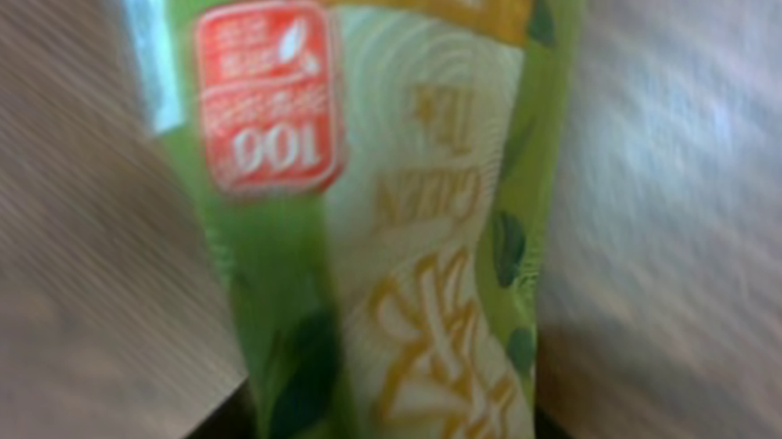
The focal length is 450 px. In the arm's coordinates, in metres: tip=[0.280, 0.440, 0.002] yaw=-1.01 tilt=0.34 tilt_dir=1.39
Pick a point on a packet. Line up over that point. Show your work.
Packet: pixel (357, 93)
Spot straight below the gripper: (386, 368)
Gap right in the picture ≈ 0.006 m (measured in the arm's xy plane; from this camera angle, the point appears left of the landing spot)
Gap up in the picture ≈ 0.058 m
Picture right, in the arm's axes = (cos(yaw), sin(yaw)) = (cos(-1.01), sin(-1.01)) = (0.532, -0.847)
Picture up, in the arm's axes = (-sin(yaw), cos(yaw)) = (0.847, 0.532)
Move = gap right × picture right + gap up × picture up = 0.006 × (0.532, -0.847) + 0.058 × (0.847, 0.532) = (0.052, 0.026) m
New position = tip + move = (0.280, 0.440) + (0.052, 0.026) = (0.332, 0.466) m
Distance to move = √(0.052² + 0.026²) = 0.058 m
Lined up to begin with (within 0.02 m)? 0.058 ≥ 0.02, so no
